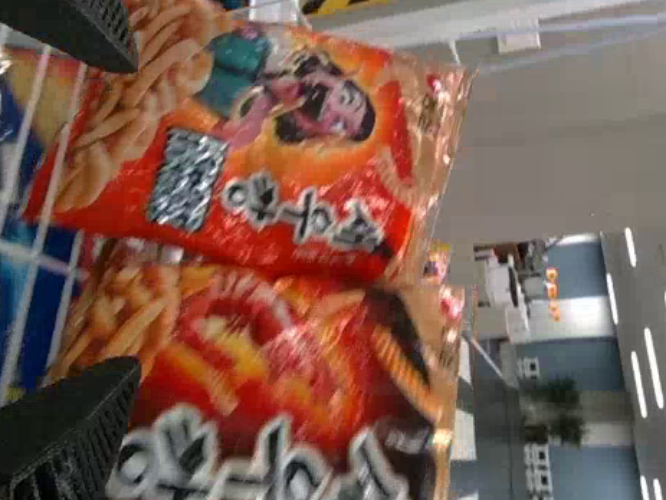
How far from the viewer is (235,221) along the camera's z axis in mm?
305

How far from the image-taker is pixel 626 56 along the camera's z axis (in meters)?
1.36

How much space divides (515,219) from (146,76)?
1629 millimetres

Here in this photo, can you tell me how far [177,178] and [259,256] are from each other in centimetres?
5.9

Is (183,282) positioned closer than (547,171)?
Yes

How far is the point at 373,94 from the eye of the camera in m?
0.32

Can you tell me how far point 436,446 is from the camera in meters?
0.26

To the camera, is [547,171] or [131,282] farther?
[547,171]

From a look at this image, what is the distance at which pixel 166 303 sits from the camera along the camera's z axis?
0.28 m

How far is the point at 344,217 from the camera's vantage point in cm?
31.1

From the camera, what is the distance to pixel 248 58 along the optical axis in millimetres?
308

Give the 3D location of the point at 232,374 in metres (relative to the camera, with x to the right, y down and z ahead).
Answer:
(-0.044, 0.055, 0.258)

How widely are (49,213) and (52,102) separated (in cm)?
7.2

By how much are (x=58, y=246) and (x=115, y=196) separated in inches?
1.99

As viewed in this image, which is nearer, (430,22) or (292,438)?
(292,438)

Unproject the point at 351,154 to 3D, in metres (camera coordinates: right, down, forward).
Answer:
(0.011, -0.054, 0.316)

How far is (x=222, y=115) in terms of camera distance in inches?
11.97
